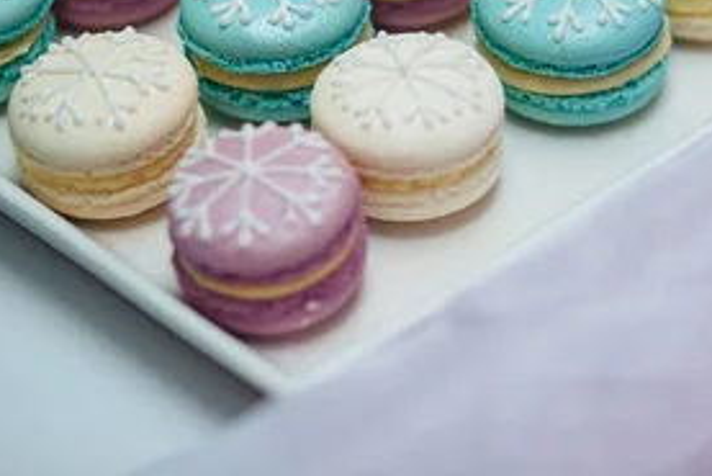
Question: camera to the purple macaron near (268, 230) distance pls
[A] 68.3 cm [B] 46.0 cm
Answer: [A] 68.3 cm

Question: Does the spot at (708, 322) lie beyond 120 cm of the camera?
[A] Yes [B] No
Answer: [B] No

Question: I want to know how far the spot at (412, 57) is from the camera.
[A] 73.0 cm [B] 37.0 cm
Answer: [A] 73.0 cm

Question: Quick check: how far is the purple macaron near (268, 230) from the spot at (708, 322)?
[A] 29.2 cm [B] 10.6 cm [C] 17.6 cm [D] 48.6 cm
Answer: [B] 10.6 cm

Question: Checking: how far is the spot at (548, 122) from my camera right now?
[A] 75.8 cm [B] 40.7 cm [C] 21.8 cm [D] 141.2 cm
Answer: [A] 75.8 cm

